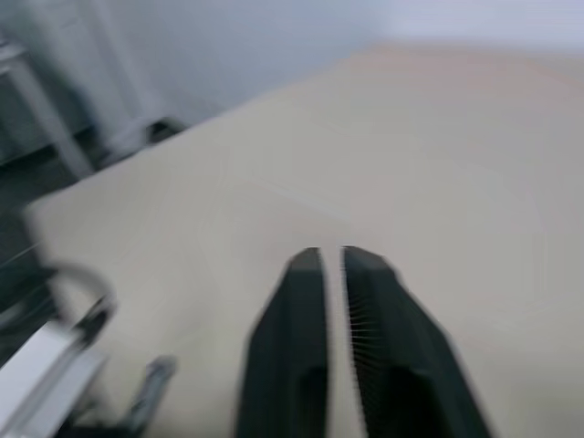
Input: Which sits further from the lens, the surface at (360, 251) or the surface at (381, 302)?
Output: the surface at (360, 251)
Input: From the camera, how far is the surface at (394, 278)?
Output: roughly 79 millimetres
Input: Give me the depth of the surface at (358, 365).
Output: roughly 75 millimetres
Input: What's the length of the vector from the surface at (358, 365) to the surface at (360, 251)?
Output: roughly 28 millimetres
